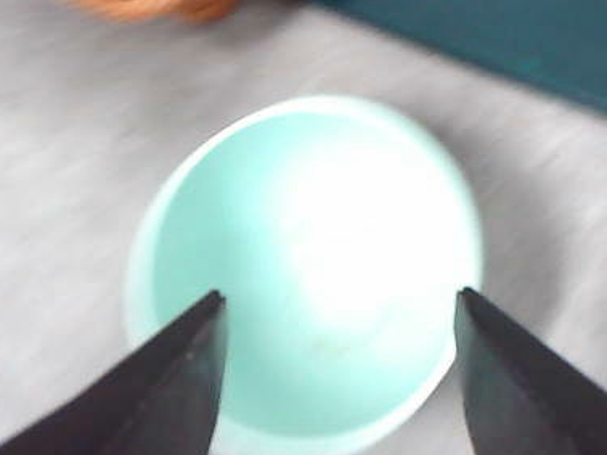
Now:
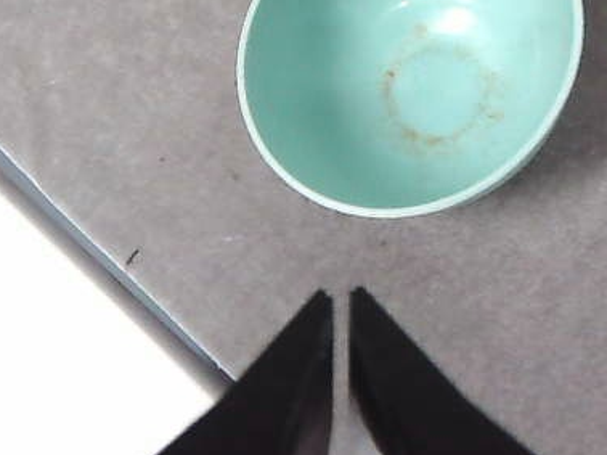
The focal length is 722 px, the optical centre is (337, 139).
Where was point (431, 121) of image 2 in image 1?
[339, 327]
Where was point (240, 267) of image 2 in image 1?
out of view
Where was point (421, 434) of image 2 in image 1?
on the gripper
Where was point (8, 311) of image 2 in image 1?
out of view
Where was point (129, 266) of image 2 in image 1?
out of view
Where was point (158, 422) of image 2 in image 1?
out of view
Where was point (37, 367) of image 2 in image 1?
out of view
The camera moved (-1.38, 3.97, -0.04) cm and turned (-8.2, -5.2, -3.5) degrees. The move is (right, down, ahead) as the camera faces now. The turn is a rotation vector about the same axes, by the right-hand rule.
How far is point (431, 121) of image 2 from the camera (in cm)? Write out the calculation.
Match in image 1: (339, 327)
Lens distortion: small
With the camera's turn undone = (339, 327) rotated by (8.2, 5.2, 3.5) degrees = (396, 222)
Shift in y = 222 - 121 = 101 px
Pixels from centre = 222 - 139 = 83 px
Depth = (focal length * move down - pixels from centre * move ahead) / shift = (722 * 3.97 - 83 * (-0.04)) / 101 = (2866.34 - (-3.32)) / 101 = 2869.66 / 101 = 28.4 cm
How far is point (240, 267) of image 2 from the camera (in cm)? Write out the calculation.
Match in image 1: out of view, so can't triangulate
Depth ~ 30.2 cm
